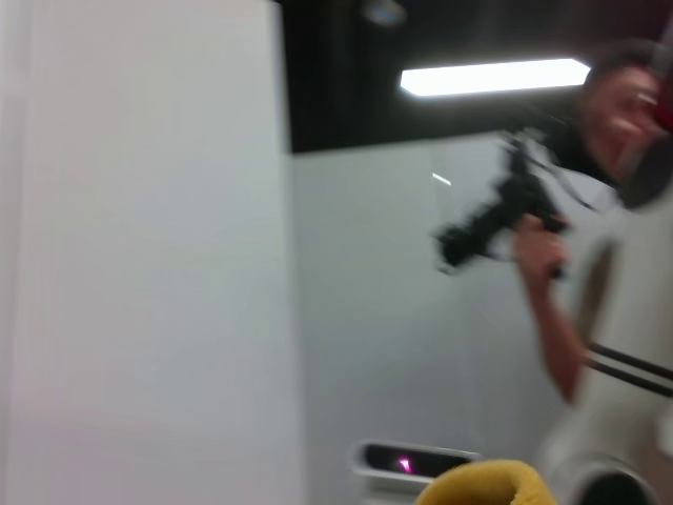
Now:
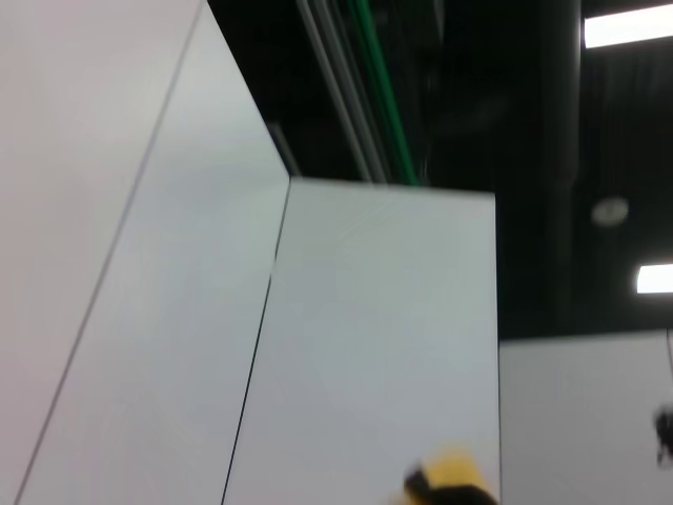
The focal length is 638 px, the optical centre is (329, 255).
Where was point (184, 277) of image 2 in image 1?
out of view
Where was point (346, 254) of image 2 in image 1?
[125, 73]
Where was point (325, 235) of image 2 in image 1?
[97, 49]
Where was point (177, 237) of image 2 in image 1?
out of view
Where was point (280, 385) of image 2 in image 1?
[60, 230]
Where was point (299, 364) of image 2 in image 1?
[80, 205]
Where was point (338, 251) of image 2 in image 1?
[114, 70]
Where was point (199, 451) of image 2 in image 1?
out of view
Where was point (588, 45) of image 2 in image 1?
out of view
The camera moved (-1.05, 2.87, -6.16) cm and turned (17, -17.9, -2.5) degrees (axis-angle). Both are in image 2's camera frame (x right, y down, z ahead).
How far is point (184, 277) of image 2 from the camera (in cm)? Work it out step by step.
Same point in image 1: out of view, so can't triangulate
Depth by eye: about 85.0 cm
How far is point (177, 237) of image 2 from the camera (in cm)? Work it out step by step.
Same point in image 1: out of view, so can't triangulate
Depth by eye: about 83.4 cm
